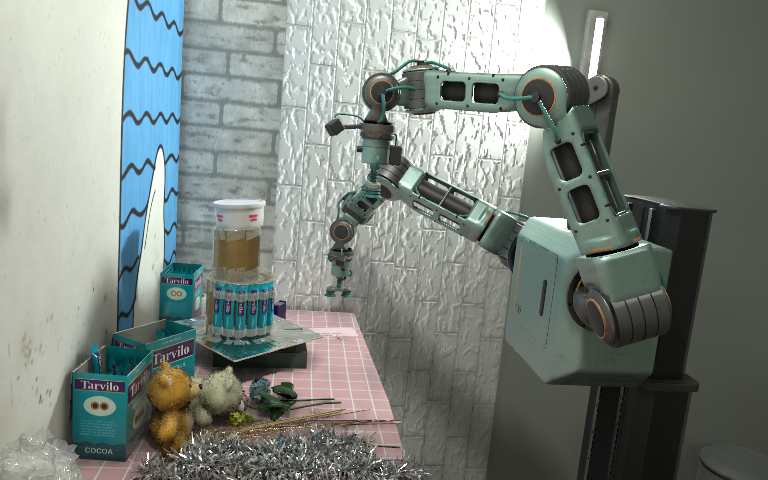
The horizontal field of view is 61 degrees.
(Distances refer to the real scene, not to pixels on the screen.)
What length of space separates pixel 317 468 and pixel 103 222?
23.59 inches

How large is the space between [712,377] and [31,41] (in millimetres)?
2272

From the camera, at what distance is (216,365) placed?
1.527m

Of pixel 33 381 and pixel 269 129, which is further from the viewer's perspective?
pixel 269 129

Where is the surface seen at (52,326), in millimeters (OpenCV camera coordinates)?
(-502, 131, 985)

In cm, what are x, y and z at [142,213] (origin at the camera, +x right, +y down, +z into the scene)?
(-56.1, -6.2, 151.1)

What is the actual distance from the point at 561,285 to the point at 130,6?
992mm

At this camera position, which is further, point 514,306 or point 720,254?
point 720,254

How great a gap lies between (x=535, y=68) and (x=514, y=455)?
1.598m

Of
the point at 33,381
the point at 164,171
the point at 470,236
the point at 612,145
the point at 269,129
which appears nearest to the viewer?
the point at 33,381

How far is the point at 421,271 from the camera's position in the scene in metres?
2.069

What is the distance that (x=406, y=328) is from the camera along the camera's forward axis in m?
2.098

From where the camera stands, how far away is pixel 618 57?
79.77 inches

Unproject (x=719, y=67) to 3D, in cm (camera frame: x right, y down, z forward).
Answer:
(106.8, -54.9, 207.1)

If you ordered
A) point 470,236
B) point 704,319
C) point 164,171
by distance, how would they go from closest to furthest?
point 470,236
point 164,171
point 704,319

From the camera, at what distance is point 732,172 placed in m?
2.142

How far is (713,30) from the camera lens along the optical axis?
204.7cm

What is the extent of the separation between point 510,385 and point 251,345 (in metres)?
1.034

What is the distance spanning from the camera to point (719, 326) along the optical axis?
2240 mm

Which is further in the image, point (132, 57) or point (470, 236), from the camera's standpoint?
point (470, 236)

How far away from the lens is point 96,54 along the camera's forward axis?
3.631 feet

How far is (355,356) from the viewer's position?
1.681 m

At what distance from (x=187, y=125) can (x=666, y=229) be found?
1344 mm
